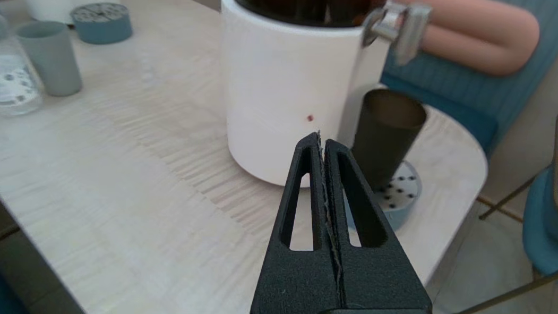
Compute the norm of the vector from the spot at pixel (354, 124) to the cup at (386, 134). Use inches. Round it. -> About 3 inches.
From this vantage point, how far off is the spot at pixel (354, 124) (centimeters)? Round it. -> Around 45 centimeters.
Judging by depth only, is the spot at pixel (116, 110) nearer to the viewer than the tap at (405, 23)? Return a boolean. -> False
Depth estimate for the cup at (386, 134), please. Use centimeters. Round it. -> Its depth is about 37 centimeters.
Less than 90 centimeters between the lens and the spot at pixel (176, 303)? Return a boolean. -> True
